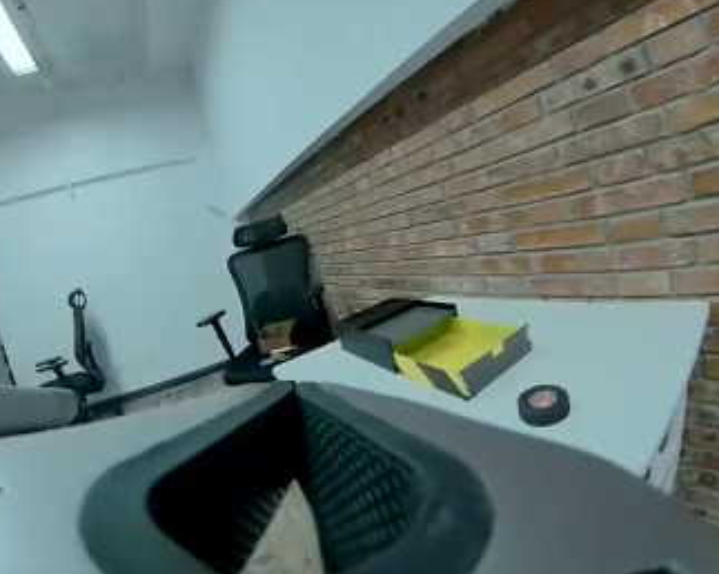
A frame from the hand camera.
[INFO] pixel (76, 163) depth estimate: 229.1 cm
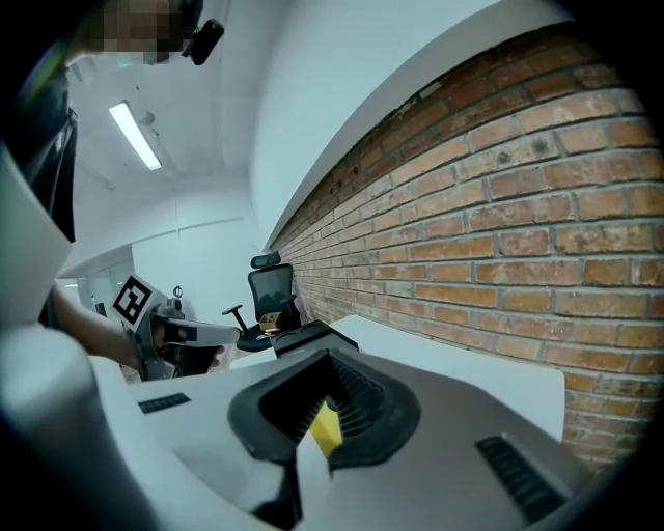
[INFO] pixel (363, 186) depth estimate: 54.1 cm
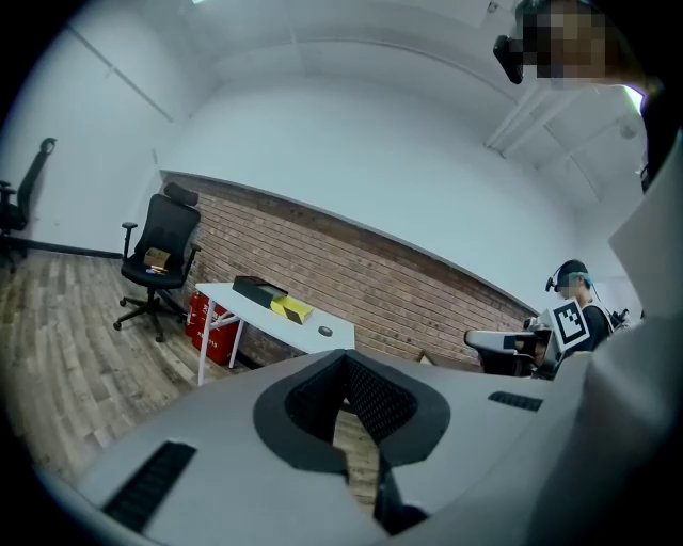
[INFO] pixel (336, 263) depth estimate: 118.0 cm
